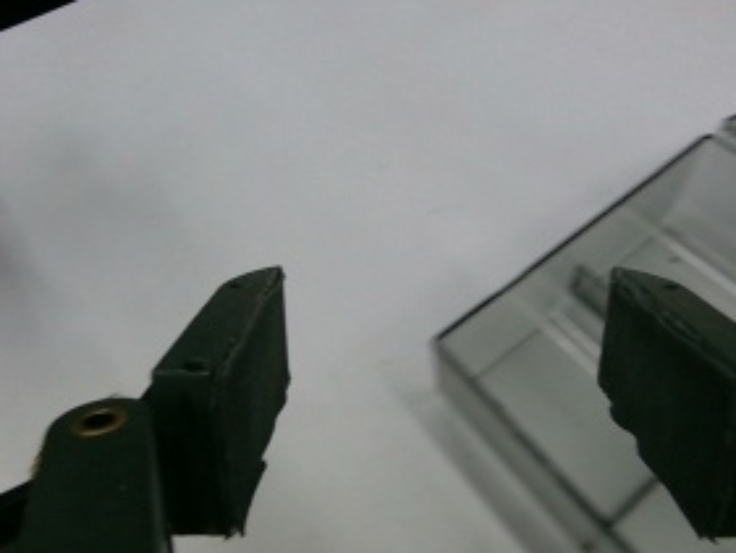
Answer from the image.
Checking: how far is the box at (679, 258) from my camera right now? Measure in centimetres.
20.7

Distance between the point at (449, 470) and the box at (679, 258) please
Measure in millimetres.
117

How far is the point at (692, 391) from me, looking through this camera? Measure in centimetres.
7.4

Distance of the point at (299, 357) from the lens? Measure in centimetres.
20.6

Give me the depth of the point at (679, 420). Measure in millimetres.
77

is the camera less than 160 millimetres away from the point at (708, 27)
No

